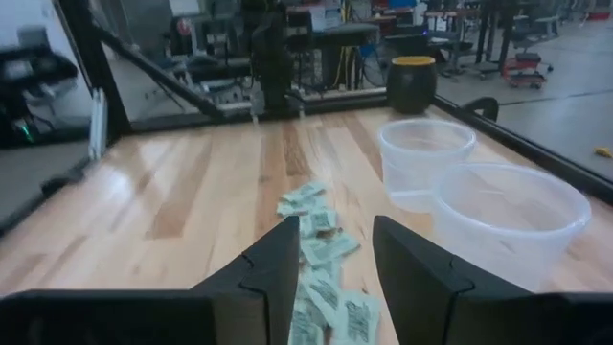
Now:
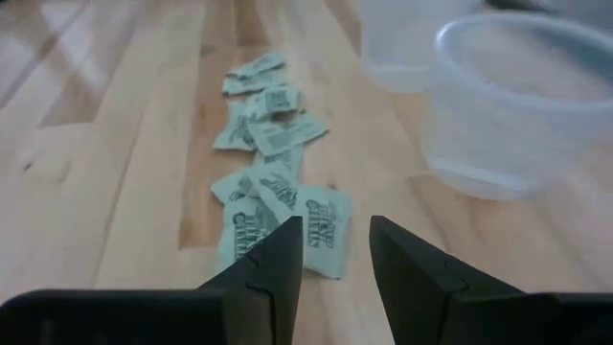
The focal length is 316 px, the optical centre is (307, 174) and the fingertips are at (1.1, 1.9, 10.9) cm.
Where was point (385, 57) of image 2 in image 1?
[401, 184]
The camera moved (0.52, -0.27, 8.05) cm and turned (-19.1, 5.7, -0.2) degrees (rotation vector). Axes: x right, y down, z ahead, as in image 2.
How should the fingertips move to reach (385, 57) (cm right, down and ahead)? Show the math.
Match in image 1: (401, 184)
Lens distortion: small, but there's too little parallax to triangulate reliably
Depth ≈ 28.0 cm
Right of the camera ≈ 7.0 cm
Down from the camera ≈ -10.5 cm
From the fingertips = (right, down, depth) - fingertips = (7.0, -10.5, 28.0) - (1.1, 1.9, 10.9) = (5.9, -12.4, 17.1) cm
Between the fingers? no
